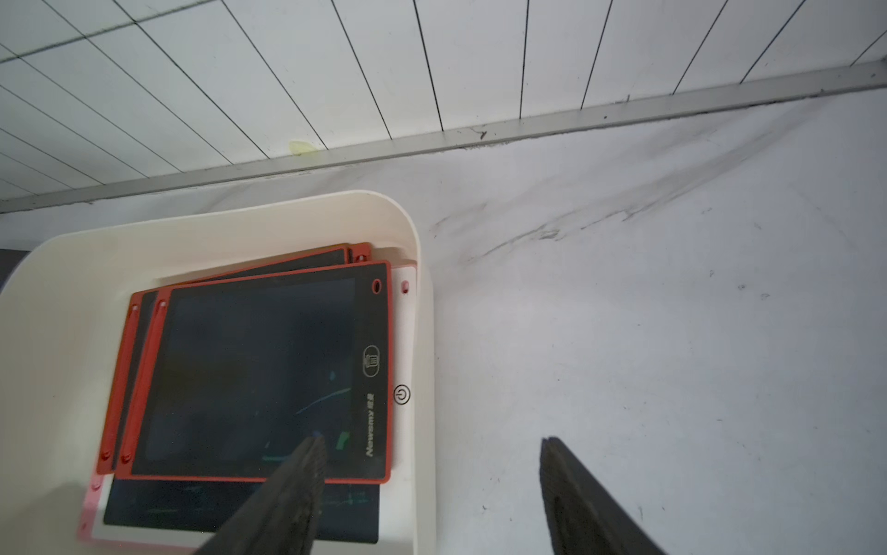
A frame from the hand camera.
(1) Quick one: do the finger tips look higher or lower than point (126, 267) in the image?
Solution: lower
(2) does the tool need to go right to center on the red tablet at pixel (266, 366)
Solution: no
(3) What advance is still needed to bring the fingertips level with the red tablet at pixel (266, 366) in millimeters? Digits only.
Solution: 127
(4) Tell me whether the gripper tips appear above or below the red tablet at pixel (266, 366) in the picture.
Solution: below
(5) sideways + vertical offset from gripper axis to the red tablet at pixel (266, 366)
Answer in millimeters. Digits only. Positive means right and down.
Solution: [-133, 82]
